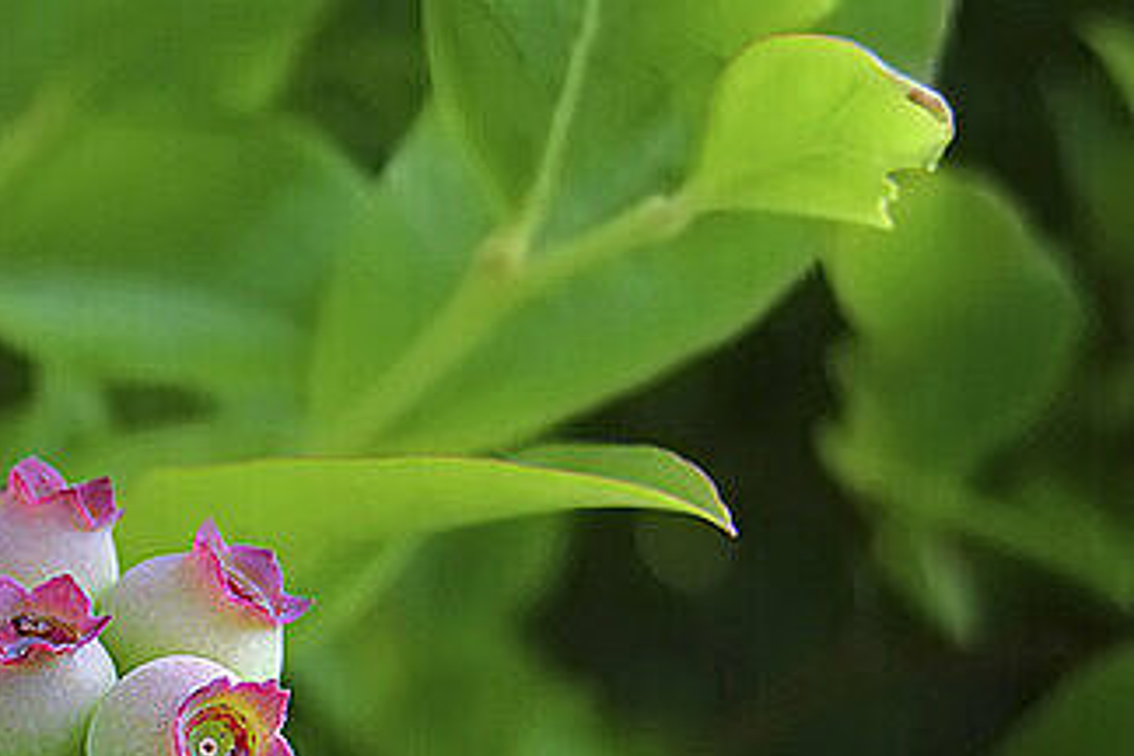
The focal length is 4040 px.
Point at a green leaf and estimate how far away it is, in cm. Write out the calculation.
Location: (397, 502)
Edges: (124, 516), (705, 481)
Size in pixels = √((705 − 124)² + (516 − 481)²) = 582 px
Real size ≈ 2.6 cm
Distance from the camera = focal length × real size ÷ size in pixels = 4040 × 2.6 ÷ 582 = 18.0 cm
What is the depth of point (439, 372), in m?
0.21
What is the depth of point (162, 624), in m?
0.17
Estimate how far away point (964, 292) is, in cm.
23.4
